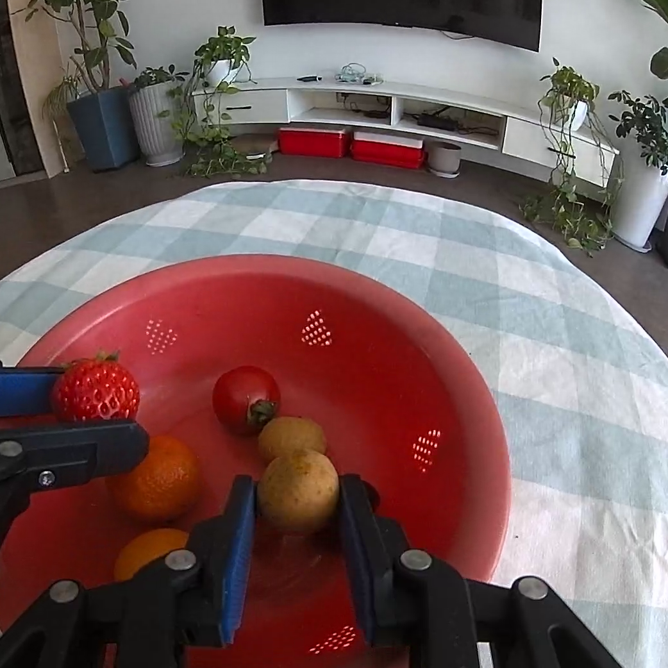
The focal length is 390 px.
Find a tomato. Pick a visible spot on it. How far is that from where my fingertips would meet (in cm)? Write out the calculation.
Where the fingertips would meet: at (298, 495), depth ≈ 12.9 cm
Tomato: at (245, 395), depth ≈ 16.8 cm
Ahead = object depth − fingertip depth = 16.8 − 12.9 = 3.9 cm
Right of the fingertips ≈ -2.2 cm
Down from the fingertips ≈ -3.3 cm
Straight-line distance = √(ahead² + right² + down²) = √(3.9² + (-2.2)² + (-3.3)²) = 5.6 cm
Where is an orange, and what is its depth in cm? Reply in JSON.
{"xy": [159, 490], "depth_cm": 13.5}
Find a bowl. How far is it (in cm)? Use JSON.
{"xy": [356, 357], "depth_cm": 17.5}
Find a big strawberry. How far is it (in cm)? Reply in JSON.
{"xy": [92, 389], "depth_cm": 12.3}
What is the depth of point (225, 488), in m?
0.160
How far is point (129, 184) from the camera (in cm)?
180.2
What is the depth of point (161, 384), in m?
0.186
